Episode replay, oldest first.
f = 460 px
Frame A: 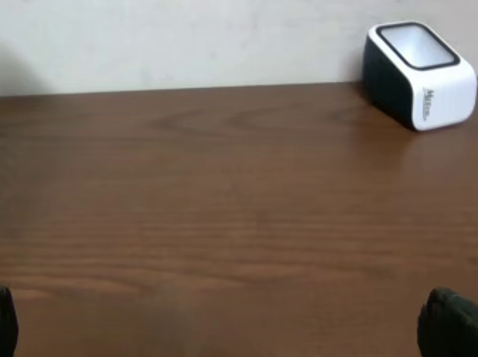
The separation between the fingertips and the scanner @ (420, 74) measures 45 centimetres.
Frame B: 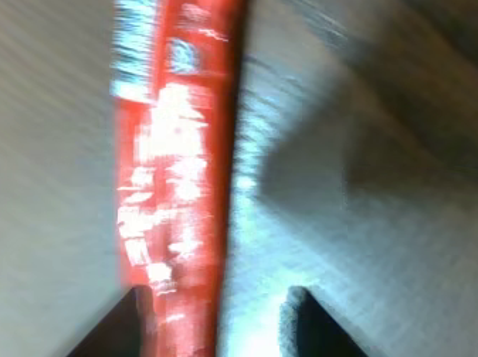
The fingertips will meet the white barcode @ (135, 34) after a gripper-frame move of 2 centimetres to the left, 5 centimetres up and 4 centimetres forward.
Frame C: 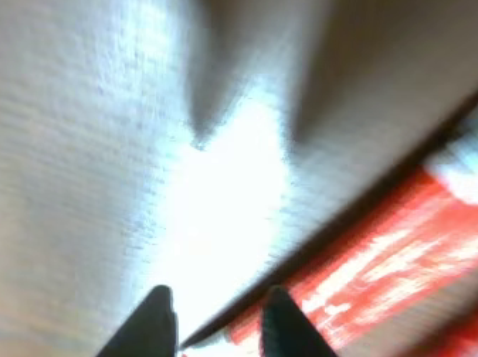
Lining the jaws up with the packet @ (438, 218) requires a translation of 5 centimetres to the right and 1 centimetre up.
